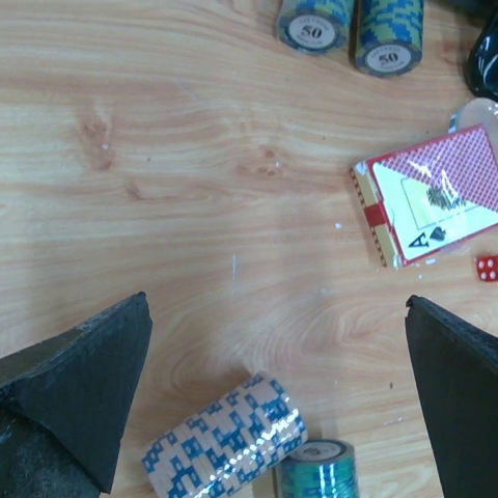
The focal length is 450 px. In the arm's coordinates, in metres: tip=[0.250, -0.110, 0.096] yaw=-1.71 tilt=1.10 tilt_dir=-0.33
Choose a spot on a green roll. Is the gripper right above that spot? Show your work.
Green roll: pixel (317, 469)
Spot straight below the gripper: (215, 315)
Gap right in the picture ≈ 0.042 m
Gap up in the picture ≈ -0.070 m
Picture right, in the arm's axes = (cos(yaw), sin(yaw)) = (cos(-1.71), sin(-1.71)) = (-0.139, -0.990)
Picture up, in the arm's axes = (-sin(yaw), cos(yaw)) = (0.990, -0.139)
Move = gap right × picture right + gap up × picture up = 0.042 × (-0.139, -0.990) + (-0.070) × (0.990, -0.139) = (-0.075, -0.032) m
Goal = tip + move = (0.250, -0.110) + (-0.075, -0.032) = (0.175, -0.142) m
Distance to move = √((-0.075)² + (-0.032)²) = 0.082 m
Lined up (within 0.02 m)? 0.082 ≥ 0.02, so no
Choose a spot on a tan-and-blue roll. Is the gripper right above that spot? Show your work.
Tan-and-blue roll: pixel (388, 54)
Spot straight below the gripper: (215, 315)
Gap right in the picture ≈ 0.091 m
Gap up in the picture ≈ 0.156 m
Picture right, in the arm's axes = (cos(yaw), sin(yaw)) = (cos(-1.71), sin(-1.71)) = (-0.139, -0.990)
Picture up, in the arm's axes = (-sin(yaw), cos(yaw)) = (0.990, -0.139)
Move = gap right × picture right + gap up × picture up = 0.091 × (-0.139, -0.990) + 0.156 × (0.990, -0.139) = (0.142, -0.112) m
Goal = tip + move = (0.250, -0.110) + (0.142, -0.112) = (0.392, -0.222) m
Distance to move = √(0.142² + (-0.112)²) = 0.181 m
Lined up (within 0.02 m)? 0.181 ≥ 0.02, so no
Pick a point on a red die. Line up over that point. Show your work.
Red die: pixel (495, 267)
Spot straight below the gripper: (215, 315)
Gap right in the picture ≈ 0.180 m
Gap up in the picture ≈ 0.035 m
Picture right, in the arm's axes = (cos(yaw), sin(yaw)) = (cos(-1.71), sin(-1.71)) = (-0.139, -0.990)
Picture up, in the arm's axes = (-sin(yaw), cos(yaw)) = (0.990, -0.139)
Move = gap right × picture right + gap up × picture up = 0.180 × (-0.139, -0.990) + 0.035 × (0.990, -0.139) = (0.010, -0.183) m
Goal = tip + move = (0.250, -0.110) + (0.010, -0.183) = (0.260, -0.293) m
Distance to move = √(0.010² + (-0.183)²) = 0.183 m
Lined up before the move (within 0.02 m)? 0.183 ≥ 0.02, so no
